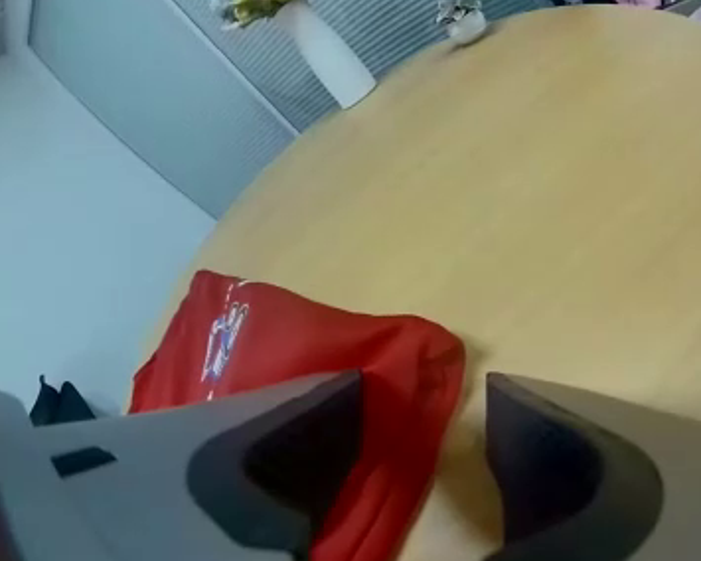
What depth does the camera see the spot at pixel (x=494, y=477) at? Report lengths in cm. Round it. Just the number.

9

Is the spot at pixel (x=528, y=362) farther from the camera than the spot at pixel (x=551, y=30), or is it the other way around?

spot at pixel (x=551, y=30)

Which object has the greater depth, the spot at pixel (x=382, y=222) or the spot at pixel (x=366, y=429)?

spot at pixel (x=382, y=222)

